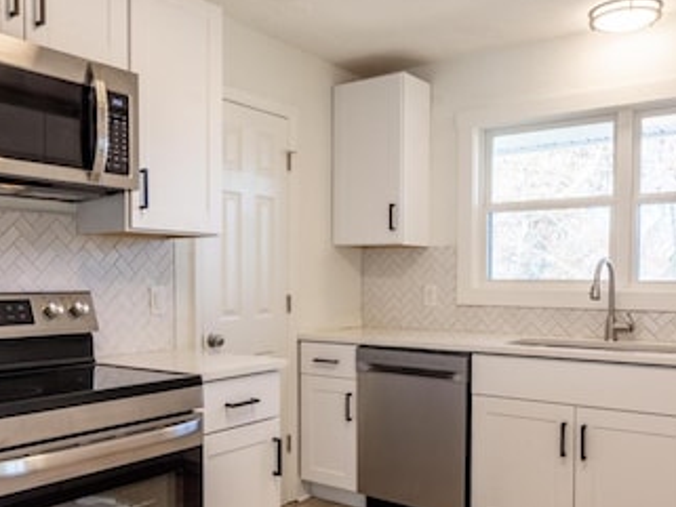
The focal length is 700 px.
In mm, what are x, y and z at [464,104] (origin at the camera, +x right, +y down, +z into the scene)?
(683, -803, 3865)

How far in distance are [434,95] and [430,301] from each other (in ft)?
3.78

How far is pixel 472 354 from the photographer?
3104mm

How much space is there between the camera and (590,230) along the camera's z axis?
11.6 ft

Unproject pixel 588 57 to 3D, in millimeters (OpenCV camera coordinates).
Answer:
(1210, -939, 3480)

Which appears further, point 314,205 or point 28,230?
point 314,205

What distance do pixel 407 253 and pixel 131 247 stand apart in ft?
5.86

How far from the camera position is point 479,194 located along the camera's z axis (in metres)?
3.86

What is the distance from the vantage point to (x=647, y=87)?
3287 millimetres

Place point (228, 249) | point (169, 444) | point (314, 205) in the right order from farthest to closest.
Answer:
1. point (314, 205)
2. point (228, 249)
3. point (169, 444)

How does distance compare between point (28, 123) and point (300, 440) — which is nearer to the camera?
point (28, 123)

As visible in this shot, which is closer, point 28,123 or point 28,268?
point 28,123

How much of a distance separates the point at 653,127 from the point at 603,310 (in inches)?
35.4

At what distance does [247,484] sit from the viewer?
2425 mm

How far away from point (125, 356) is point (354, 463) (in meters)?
1.36

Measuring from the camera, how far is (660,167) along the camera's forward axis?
3374 millimetres

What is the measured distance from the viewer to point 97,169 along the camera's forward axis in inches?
84.3

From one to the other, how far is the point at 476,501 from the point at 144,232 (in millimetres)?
1877

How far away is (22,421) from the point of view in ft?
5.31

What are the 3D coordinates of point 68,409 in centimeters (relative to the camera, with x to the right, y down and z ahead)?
(-68, 40, 172)

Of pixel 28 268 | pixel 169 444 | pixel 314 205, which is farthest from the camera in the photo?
pixel 314 205

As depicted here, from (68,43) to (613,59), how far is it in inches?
97.8

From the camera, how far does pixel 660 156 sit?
3.38 m
